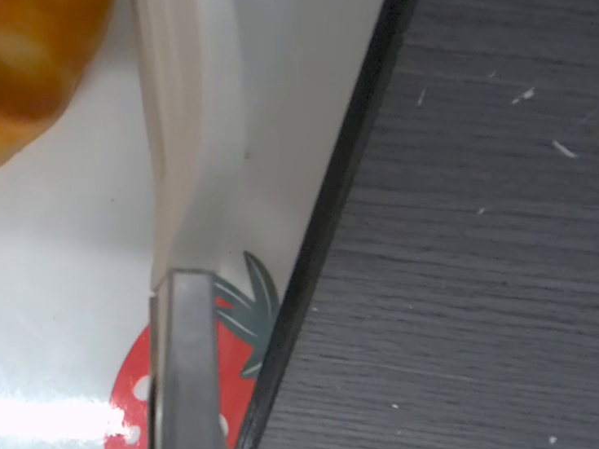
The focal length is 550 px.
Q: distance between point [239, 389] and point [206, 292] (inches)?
~4 in
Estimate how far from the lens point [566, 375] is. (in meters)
~0.20 m
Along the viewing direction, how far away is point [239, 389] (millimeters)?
~155 mm
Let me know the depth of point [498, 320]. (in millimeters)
~188 mm
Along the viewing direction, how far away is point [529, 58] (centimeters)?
~17 cm
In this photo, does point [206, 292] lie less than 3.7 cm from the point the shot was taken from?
no
